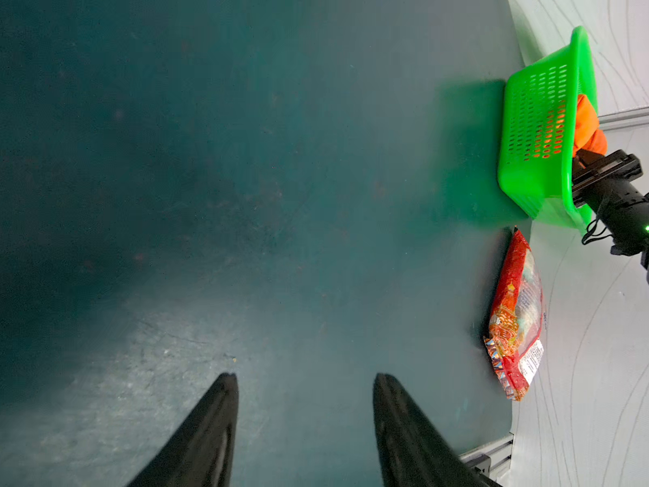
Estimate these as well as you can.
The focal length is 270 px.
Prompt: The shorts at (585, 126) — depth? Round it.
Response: The shorts at (585, 126) sits about 18 inches away.

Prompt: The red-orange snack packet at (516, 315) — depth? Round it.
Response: The red-orange snack packet at (516, 315) sits about 18 inches away.

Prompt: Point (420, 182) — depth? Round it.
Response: Point (420, 182) sits about 11 inches away.

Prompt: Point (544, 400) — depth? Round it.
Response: Point (544, 400) sits about 25 inches away.

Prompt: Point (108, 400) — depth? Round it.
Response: Point (108, 400) sits about 5 inches away.

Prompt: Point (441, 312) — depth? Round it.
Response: Point (441, 312) sits about 13 inches away.

